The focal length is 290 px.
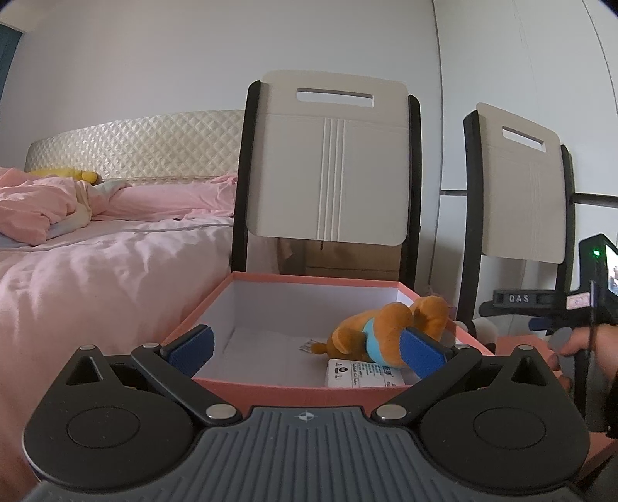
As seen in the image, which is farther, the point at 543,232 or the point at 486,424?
the point at 543,232

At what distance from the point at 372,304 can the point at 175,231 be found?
0.402 metres

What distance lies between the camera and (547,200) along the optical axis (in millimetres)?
494

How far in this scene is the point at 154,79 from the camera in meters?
1.236

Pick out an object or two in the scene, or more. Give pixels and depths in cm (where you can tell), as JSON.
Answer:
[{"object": "orange plush", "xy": [381, 330], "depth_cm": 29.2}, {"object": "bed", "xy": [97, 247]}, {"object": "pink box", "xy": [294, 394], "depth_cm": 17.7}, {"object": "white carton", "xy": [365, 373], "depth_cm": 29.6}]

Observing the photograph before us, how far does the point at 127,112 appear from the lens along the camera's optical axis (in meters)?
1.260

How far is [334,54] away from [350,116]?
1096 millimetres

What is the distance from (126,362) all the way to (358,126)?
1.749 ft

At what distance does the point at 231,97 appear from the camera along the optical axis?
127.5 centimetres

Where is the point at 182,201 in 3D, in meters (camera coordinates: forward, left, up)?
(0.927, 0.427, 0.202)

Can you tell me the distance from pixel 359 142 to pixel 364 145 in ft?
0.040

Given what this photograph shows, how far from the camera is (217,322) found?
15.57 inches

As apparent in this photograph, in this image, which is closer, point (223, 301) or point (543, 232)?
point (223, 301)

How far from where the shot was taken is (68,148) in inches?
46.98

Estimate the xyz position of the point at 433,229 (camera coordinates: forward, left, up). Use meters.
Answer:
(1.420, -0.671, 0.161)

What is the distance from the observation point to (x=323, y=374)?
0.410 meters

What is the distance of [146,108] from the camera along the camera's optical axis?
4.146ft

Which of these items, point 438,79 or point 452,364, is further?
point 438,79
